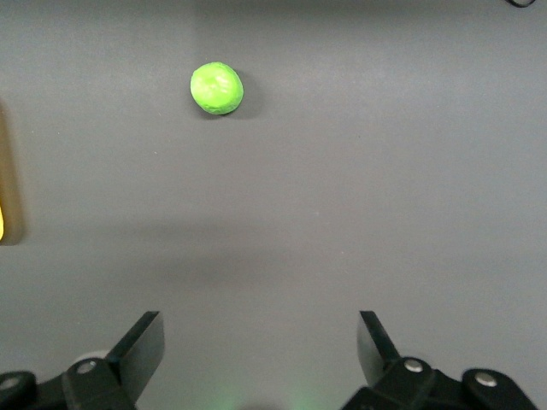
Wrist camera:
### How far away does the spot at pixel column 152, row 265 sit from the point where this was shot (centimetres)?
It's about 59.5cm away.

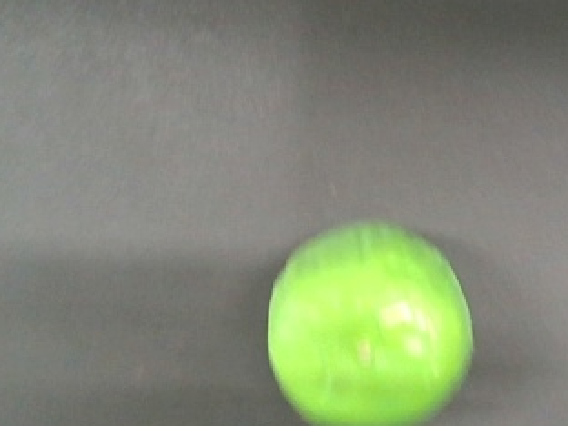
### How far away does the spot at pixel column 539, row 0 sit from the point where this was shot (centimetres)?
It's about 26.9cm away.

